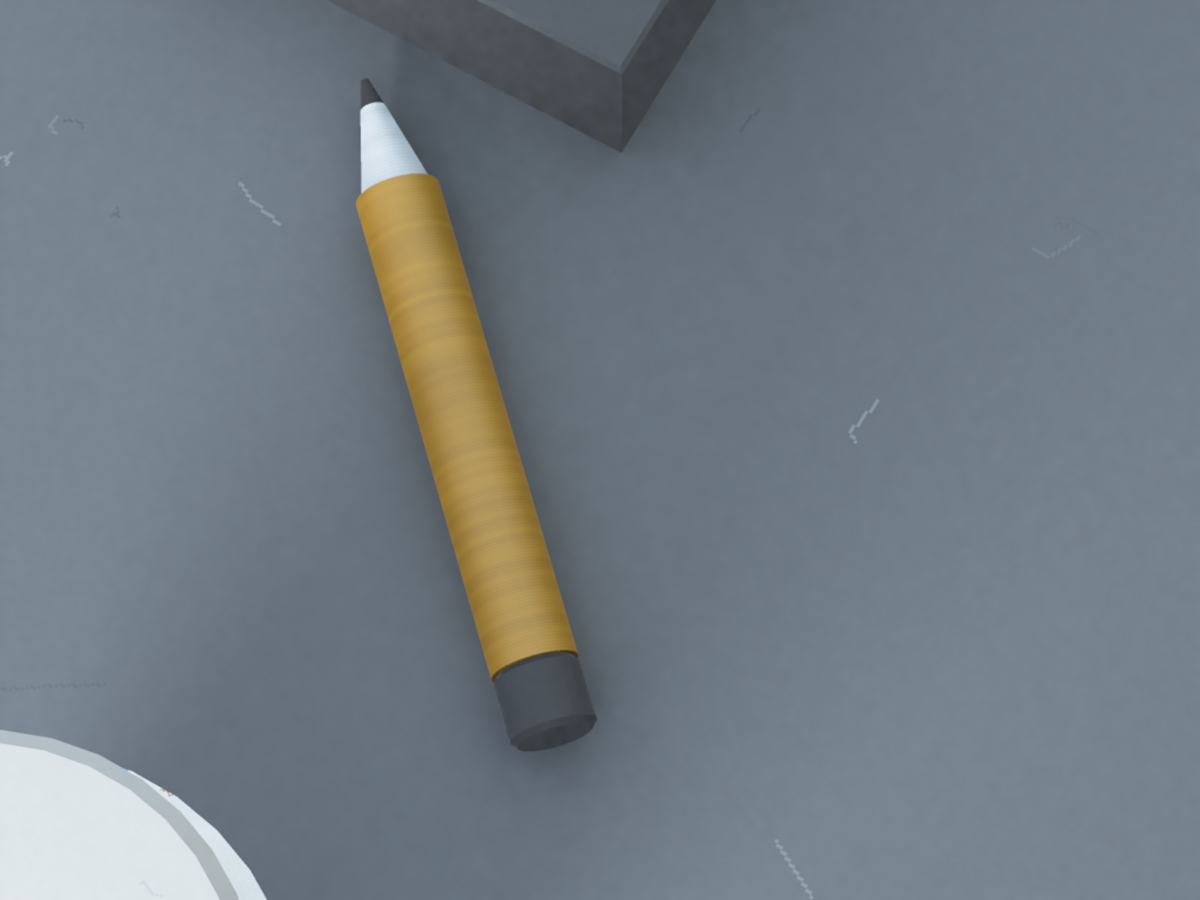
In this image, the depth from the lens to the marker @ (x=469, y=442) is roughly 54.0 cm.
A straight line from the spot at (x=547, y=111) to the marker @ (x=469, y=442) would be 6.5 cm long.
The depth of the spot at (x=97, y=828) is 38.2 cm.
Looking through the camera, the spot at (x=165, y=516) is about 55.1 cm away.
